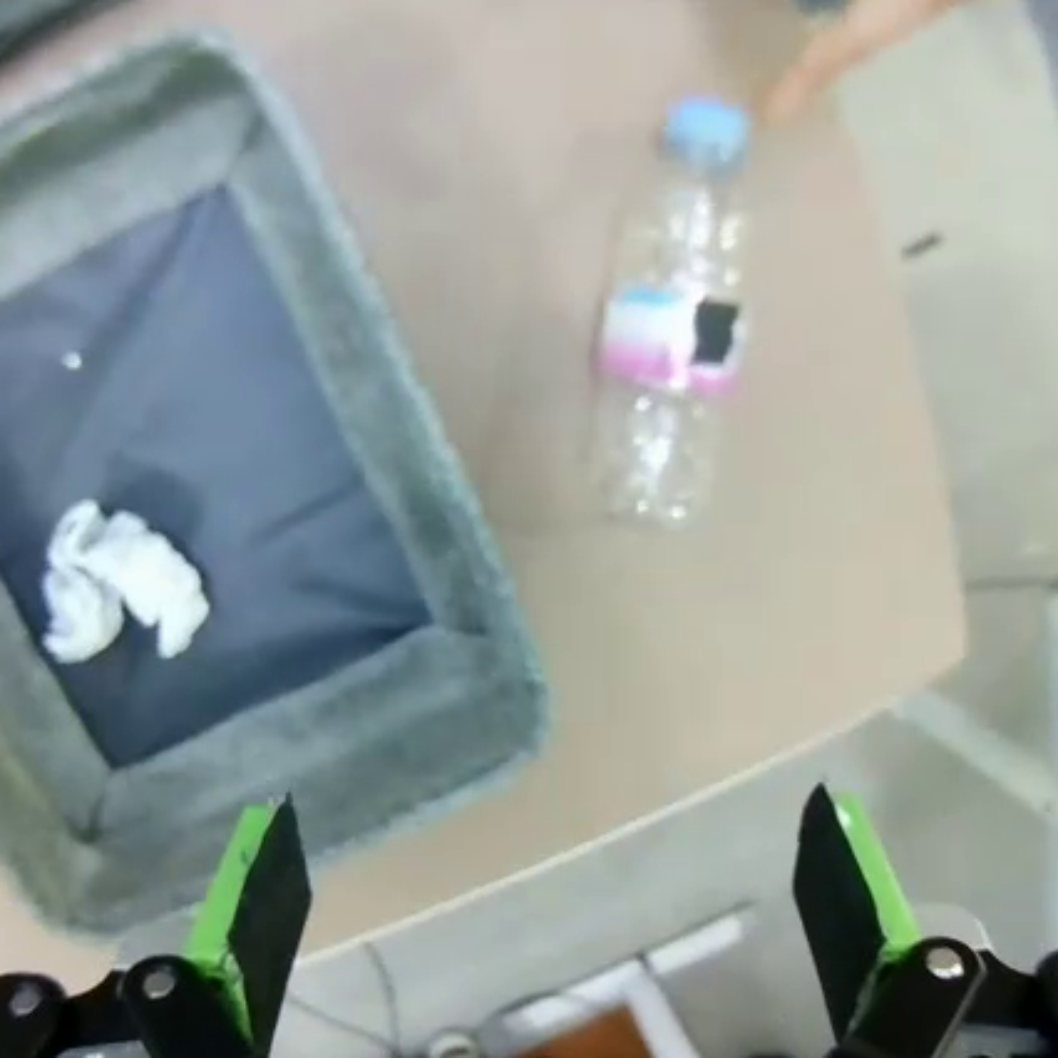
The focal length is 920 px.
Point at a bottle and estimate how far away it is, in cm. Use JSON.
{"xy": [674, 326], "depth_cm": 32.7}
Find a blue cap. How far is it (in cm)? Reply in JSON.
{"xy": [709, 127], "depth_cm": 32.2}
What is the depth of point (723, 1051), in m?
1.708
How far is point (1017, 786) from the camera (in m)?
0.776
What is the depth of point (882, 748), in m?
1.545
